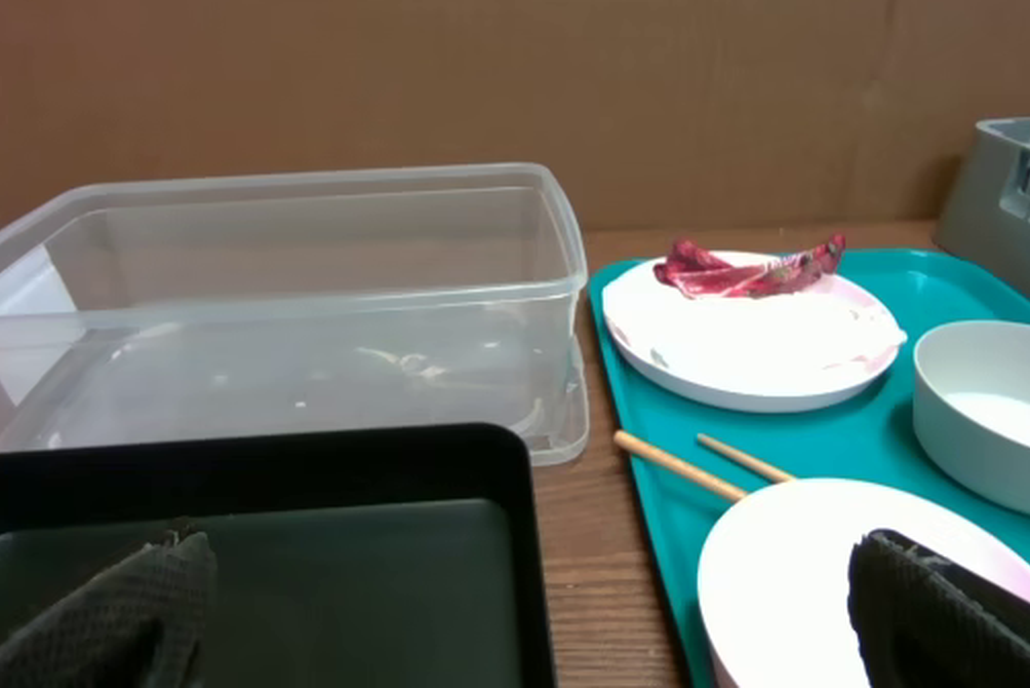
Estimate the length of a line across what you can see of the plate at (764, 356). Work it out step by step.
Physical size: about 17.2 cm
Opposite edges: (609, 326), (895, 353)
Apparent size = sqrt((895 - 609)^2 + (353 - 326)^2) = 287 px
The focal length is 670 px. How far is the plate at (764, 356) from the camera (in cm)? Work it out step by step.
Distance = focal length * physical size / apparent size = 670 * 17.2 / 287 = 40.2 cm
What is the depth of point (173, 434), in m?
0.327
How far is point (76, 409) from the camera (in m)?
0.319
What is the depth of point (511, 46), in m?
0.544
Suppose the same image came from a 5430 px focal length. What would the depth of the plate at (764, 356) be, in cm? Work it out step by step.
Distance = focal length * physical size / apparent size = 5430 * 17.2 / 287 = 325.4 cm
